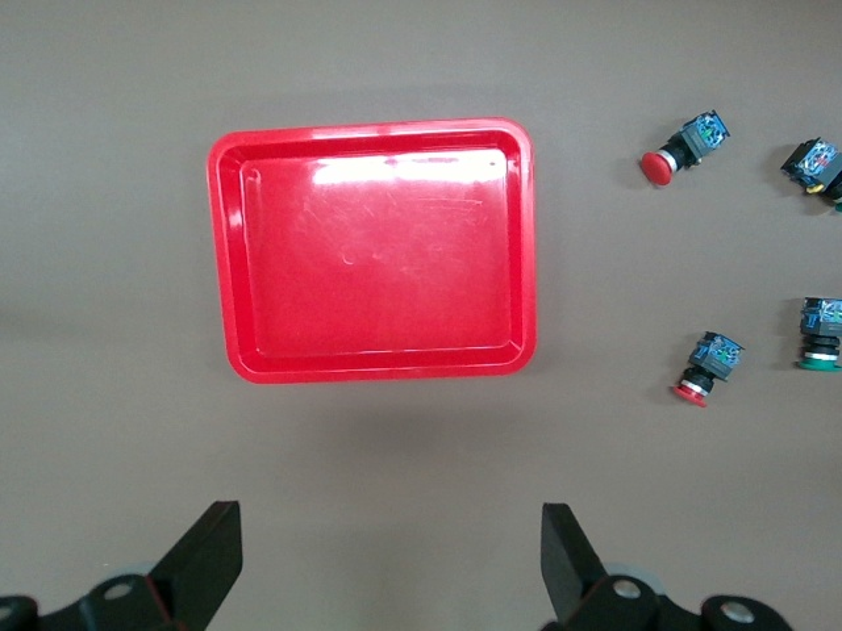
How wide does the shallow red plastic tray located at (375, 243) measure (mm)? 327 millimeters.
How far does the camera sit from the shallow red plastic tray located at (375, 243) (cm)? 55.1 centimeters.
